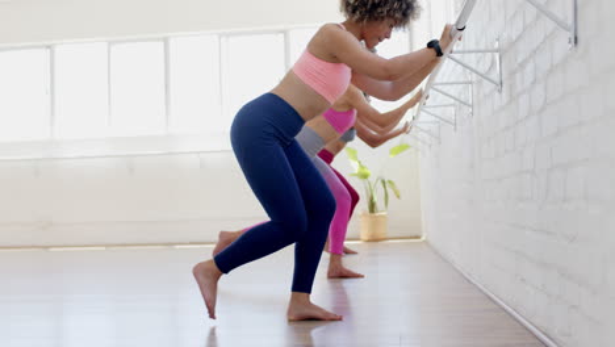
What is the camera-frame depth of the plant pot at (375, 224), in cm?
605.5
